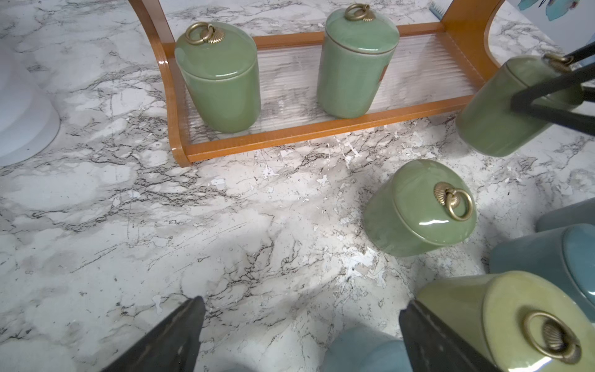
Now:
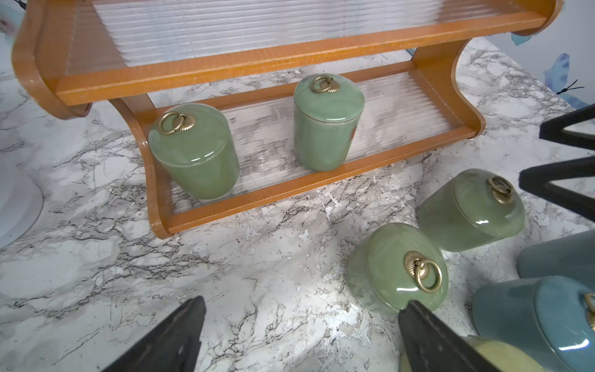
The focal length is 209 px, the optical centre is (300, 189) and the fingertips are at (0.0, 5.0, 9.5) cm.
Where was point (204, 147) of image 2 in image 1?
[230, 66]
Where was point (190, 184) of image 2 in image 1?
[210, 111]
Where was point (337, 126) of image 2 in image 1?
[368, 58]
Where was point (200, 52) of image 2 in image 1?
out of view
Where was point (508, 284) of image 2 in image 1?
[530, 237]
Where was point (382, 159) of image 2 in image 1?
[406, 112]
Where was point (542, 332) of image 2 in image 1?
[571, 276]
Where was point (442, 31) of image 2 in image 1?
out of view
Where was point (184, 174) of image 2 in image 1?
[207, 95]
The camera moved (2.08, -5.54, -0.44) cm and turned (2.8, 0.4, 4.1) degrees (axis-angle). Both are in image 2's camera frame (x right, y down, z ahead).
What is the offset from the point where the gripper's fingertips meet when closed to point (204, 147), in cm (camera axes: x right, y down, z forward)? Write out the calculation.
Match in image 1: (230, 66)
Lens distortion: small
With the camera's turn undone = (230, 66) rotated by (-2.8, -0.4, -4.1) degrees = (222, 84)
Shift in y = 84 − 147 = -63 px
Pixels from centre = 84 − 189 = -105 px
Depth = (focal length × move down − pixels from centre × move ahead) ÷ shift = (209 × (-5.54) − (-105) × (-0.44)) ÷ (-63) = (-1157.86 − 46.2) ÷ (-63) = -1204.06 ÷ (-63) = 19.1 cm
Right of the camera ≈ -8.8 cm
Down from the camera ≈ -3.6 cm
Offset = (right, down, depth) − fingertips = (-8.8, -3.6, 19.1) − (0.0, 5.0, 9.5) = (-8.8, -8.6, 9.6) cm
Between the fingers? no
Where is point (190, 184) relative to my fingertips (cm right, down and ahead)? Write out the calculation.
Match in image 1: (210, 111)
Lens distortion: small
With the camera's turn undone = (210, 111) rotated by (-2.8, -0.4, -4.1) degrees = (205, 129)
Shift in y = 129 − 184 = -55 px
Pixels from centre = 129 − 189 = -60 px
Depth = (focal length × move down − pixels from centre × move ahead) ÷ shift = (209 × (-5.54) − (-60) × (-0.44)) ÷ (-55) = (-1157.86 − 26.4) ÷ (-55) = -1184.26 ÷ (-55) = 21.5 cm
Right of the camera = (x − centre x) × depth ÷ focal length = (190 − 300) × 21.5 ÷ 209 = -11.3 cm
Down from the camera = (y − centre y) × depth ÷ focal length = (184 − 189) × 21.5 ÷ 209 = -0.5 cm
Offset = (right, down, depth) − fingertips = (-11.3, -0.5, 21.5) − (0.0, 5.0, 9.5) = (-11.3, -5.5, 12.0) cm
Between the fingers? no
